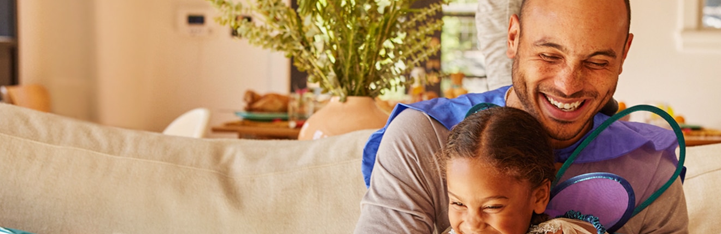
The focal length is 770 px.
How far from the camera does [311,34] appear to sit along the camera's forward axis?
5.79 feet

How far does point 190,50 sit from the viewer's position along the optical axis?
6.16 metres

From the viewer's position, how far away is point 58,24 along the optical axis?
516cm

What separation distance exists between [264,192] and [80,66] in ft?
14.4

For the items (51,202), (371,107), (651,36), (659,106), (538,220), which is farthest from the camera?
(651,36)

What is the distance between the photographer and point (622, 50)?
113 centimetres

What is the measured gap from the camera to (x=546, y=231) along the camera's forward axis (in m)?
1.02

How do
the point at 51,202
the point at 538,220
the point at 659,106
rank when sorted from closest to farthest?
1. the point at 538,220
2. the point at 51,202
3. the point at 659,106

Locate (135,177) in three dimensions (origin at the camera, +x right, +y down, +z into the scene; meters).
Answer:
(-0.45, 0.12, 1.53)

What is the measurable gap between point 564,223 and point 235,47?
5226 mm

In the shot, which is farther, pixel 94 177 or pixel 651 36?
pixel 651 36

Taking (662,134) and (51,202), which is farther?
(51,202)

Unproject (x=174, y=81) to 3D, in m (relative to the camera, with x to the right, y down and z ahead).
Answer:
(-1.51, -0.29, 6.21)

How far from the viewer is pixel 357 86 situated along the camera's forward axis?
1781 millimetres

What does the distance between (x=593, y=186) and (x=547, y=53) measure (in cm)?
21

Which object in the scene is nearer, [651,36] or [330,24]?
[330,24]

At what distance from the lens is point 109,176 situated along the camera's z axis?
153 centimetres

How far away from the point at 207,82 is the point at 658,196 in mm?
5285

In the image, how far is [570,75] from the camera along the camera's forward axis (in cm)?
109

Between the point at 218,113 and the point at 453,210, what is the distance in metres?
5.26

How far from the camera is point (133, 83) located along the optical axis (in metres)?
5.91

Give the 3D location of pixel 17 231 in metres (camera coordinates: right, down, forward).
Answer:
(-0.64, 0.21, 1.40)

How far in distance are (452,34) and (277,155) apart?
483 centimetres
